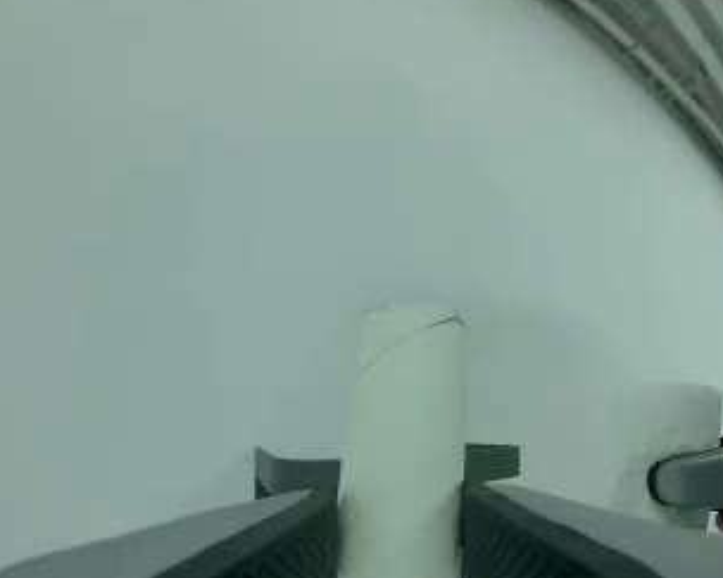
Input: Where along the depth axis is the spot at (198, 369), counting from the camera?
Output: 239 millimeters
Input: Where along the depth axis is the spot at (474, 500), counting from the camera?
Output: 98 millimeters
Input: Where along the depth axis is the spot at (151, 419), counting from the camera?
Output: 215 millimeters
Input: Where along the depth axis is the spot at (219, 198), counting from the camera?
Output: 289 millimeters
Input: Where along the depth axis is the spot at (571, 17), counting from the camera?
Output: 1083 millimeters
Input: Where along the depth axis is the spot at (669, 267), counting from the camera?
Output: 644 millimeters
